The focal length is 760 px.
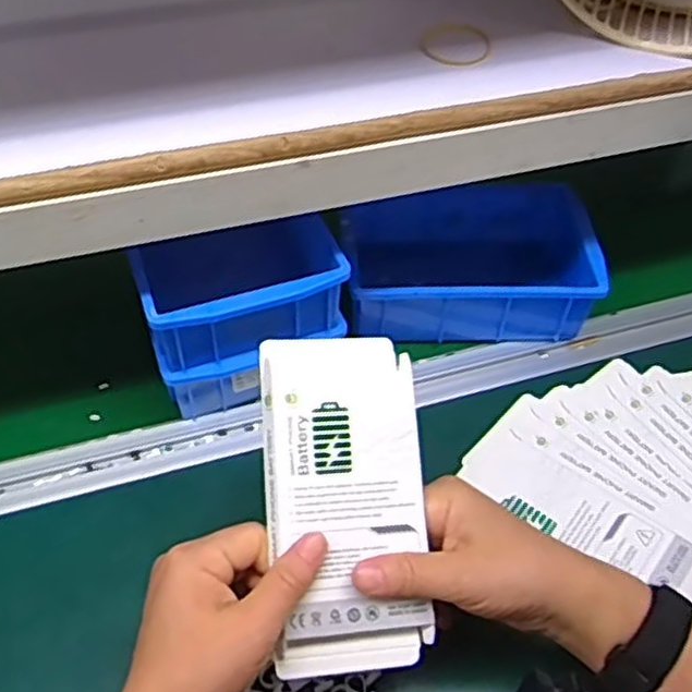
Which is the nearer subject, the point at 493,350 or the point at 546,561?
the point at 546,561

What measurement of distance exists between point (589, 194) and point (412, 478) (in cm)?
87.9

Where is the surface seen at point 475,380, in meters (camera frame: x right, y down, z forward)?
(0.099, 0.027, 0.580)

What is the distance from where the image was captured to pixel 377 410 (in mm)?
409

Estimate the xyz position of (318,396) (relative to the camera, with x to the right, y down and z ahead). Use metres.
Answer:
(-0.014, 0.026, 0.403)

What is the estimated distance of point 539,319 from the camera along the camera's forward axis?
612mm

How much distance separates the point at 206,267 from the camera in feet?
1.957

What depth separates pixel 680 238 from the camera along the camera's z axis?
1.093 metres

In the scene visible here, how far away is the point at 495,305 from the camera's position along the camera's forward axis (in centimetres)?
60.9

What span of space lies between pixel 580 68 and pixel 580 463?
0.259 meters

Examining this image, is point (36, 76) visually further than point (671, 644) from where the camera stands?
Yes

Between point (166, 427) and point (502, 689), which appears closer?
point (502, 689)

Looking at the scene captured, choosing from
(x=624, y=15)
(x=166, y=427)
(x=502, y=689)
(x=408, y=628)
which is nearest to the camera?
(x=408, y=628)

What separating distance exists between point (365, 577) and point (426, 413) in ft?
0.643

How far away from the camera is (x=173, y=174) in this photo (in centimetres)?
40.0

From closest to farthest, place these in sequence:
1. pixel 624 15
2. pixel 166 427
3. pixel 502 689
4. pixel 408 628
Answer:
pixel 408 628, pixel 502 689, pixel 624 15, pixel 166 427

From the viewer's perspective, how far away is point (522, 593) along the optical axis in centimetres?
38.0

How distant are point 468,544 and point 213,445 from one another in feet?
0.747

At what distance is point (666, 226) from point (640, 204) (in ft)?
0.160

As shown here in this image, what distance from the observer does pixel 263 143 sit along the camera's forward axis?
40.6 cm

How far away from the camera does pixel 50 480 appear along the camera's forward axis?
52.7 centimetres

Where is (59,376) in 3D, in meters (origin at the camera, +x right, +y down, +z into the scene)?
(-0.258, 0.027, 0.689)

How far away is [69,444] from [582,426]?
14.37 inches
